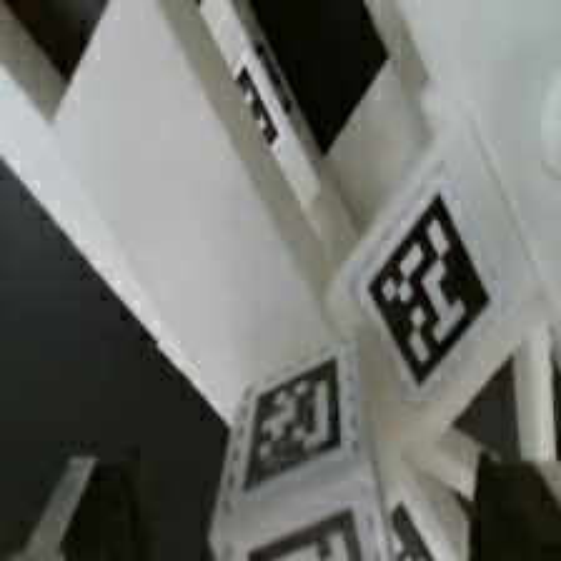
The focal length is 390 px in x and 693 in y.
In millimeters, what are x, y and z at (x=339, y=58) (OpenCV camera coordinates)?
(25, -55, 178)

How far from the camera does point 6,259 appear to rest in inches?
8.29

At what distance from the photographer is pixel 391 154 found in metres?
0.183

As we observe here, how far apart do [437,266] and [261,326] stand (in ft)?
0.137

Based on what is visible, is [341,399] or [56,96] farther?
[56,96]

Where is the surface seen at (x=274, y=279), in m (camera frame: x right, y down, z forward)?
(-0.002, 0.000, 0.093)

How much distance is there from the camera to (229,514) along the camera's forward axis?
75 millimetres

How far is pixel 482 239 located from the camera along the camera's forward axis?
3.53 inches

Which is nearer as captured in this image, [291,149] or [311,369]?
[311,369]

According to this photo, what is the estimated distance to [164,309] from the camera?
0.097 metres

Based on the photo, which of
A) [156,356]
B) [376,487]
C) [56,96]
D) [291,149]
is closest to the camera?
[376,487]

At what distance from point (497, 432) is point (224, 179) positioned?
18.2cm

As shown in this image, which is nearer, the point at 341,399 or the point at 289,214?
the point at 341,399

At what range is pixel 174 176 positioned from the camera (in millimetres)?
90

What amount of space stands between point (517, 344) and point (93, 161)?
0.107 m

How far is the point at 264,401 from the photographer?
92 mm

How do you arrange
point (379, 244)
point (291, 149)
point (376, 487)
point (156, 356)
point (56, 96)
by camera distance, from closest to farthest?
point (376, 487)
point (379, 244)
point (291, 149)
point (56, 96)
point (156, 356)

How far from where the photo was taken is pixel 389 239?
0.091 metres

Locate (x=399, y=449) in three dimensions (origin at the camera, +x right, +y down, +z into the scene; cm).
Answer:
(3.0, 2.5, 10.3)

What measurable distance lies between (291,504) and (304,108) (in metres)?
0.131

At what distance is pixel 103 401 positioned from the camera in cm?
22.3

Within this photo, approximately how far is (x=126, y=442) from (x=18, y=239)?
0.273 ft

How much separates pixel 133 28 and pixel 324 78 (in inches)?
4.35
